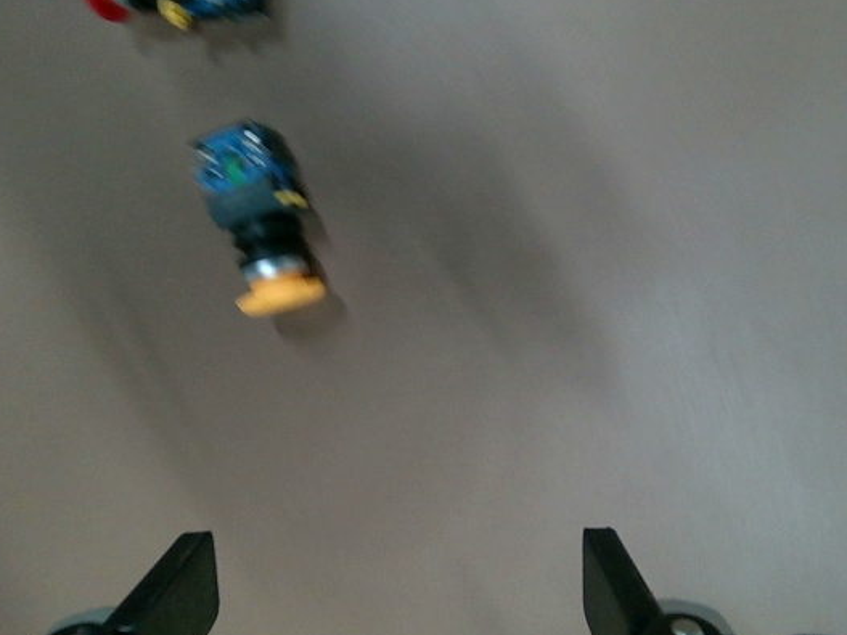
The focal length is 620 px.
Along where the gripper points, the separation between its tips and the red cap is 13.6 centimetres.
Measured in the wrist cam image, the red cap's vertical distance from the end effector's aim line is 18.3 centimetres up.
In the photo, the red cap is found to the left of the gripper.
